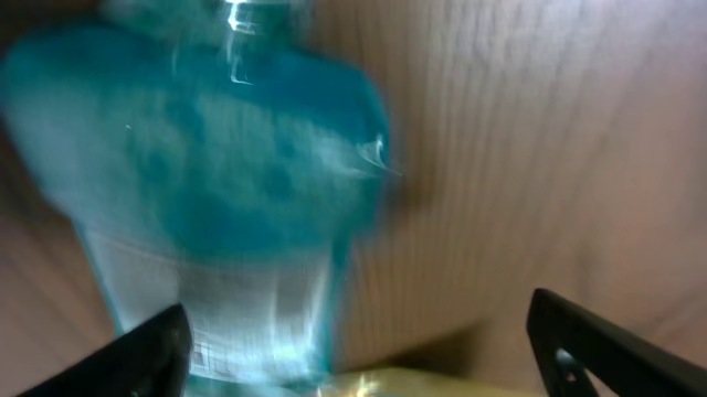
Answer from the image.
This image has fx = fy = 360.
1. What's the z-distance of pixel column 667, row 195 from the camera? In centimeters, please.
12.4 cm.
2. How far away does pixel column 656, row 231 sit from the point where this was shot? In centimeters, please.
13.5 cm.
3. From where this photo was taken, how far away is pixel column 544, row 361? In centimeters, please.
8.5 cm.
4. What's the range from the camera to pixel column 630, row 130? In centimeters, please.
10.6 cm.
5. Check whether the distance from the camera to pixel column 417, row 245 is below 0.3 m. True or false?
True.
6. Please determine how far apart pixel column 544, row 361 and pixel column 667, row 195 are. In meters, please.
0.085 m.
